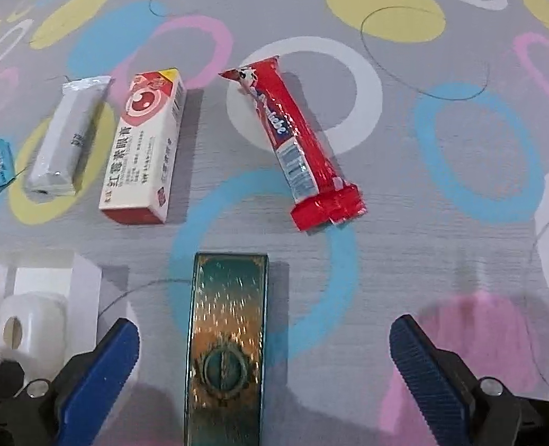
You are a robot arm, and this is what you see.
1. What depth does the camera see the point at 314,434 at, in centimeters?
13.3 centimeters, roughly.
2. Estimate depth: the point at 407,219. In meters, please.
I'd estimate 0.167 meters.
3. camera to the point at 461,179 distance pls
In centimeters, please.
Close to 17.2 centimeters.
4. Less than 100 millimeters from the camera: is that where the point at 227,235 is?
no
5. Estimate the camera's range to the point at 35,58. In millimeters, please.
Somewhere near 255 millimeters.
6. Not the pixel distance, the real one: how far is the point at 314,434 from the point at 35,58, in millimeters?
It's about 423 millimeters.
